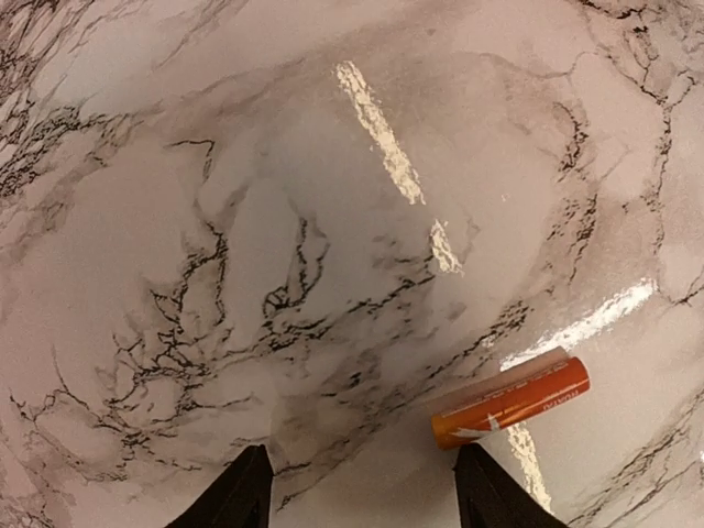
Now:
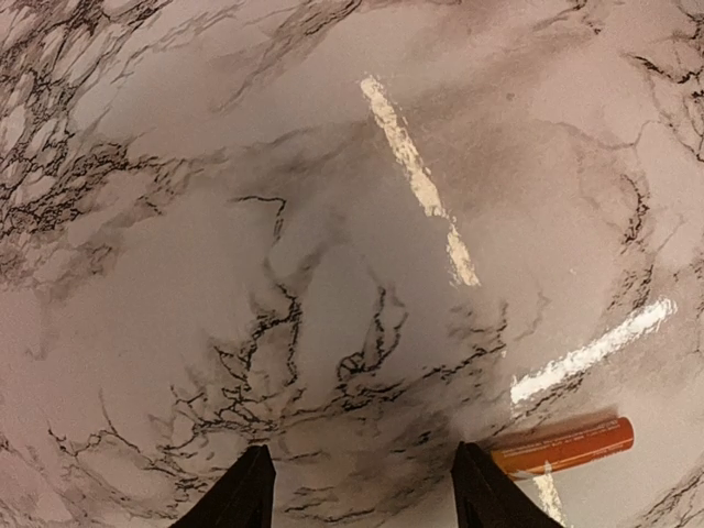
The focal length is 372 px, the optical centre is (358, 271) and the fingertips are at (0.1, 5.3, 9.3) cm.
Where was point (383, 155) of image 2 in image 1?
[305, 93]
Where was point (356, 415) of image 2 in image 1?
[284, 354]
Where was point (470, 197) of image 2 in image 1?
[390, 126]
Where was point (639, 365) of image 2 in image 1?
[590, 303]
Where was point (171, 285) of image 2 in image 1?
[113, 233]
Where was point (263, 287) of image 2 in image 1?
[193, 227]
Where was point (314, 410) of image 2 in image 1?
[242, 351]
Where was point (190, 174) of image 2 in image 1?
[132, 126]
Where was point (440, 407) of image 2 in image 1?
[369, 345]
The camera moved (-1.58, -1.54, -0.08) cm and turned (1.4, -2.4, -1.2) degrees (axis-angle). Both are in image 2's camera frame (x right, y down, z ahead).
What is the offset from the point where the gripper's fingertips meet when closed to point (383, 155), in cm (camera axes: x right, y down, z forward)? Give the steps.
Same point in image 1: (305, 93)
Lens distortion: noticeable, but triangulation still works here
Corrected for the turn = (305, 93) rotated by (-1.4, 2.4, 1.2) degrees = (325, 104)
Disparity in x = 325 − 383 = -58 px
Pixels from centre = 325 − 358 = -33 px
Depth = (focal length × move right − pixels from centre × move ahead) / disparity = (372 × (-1.58) − (-33) × (-0.08)) / (-58) = (-587.76 − 2.64) / (-58) = -590.4 / (-58) = 10.2 cm
Right of the camera = (x − centre x) × depth / focal length = (383 − 358) × 10.2 / 372 = 0.7 cm
Down from the camera = (y − centre y) × depth / focal length = (155 − 271) × 10.2 / 372 = -3.2 cm
Offset = (right, down, depth) − fingertips = (0.7, -3.2, 10.2) − (0.1, 5.3, 9.3) = (0.6, -8.5, 0.9) cm
Between the fingers? no
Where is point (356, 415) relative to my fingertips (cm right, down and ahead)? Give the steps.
Same point in image 1: (284, 354)
Lens distortion: small
Corrected for the turn = (284, 354) rotated by (-1.4, 2.4, 1.2) degrees = (298, 362)
Disparity in x = 298 − 356 = -58 px
Pixels from centre = 298 − 358 = -60 px
Depth = (focal length × move right − pixels from centre × move ahead) / disparity = (372 × (-1.58) − (-60) × (-0.08)) / (-58) = (-587.76 − 4.8) / (-58) = -592.56 / (-58) = 10.2 cm
Right of the camera ≈ -0.1 cm
Down from the camera ≈ 4.1 cm
Offset = (right, down, depth) − fingertips = (-0.1, 4.1, 10.2) − (0.1, 5.3, 9.3) = (-0.2, -1.2, 0.9) cm
Between the fingers? maybe
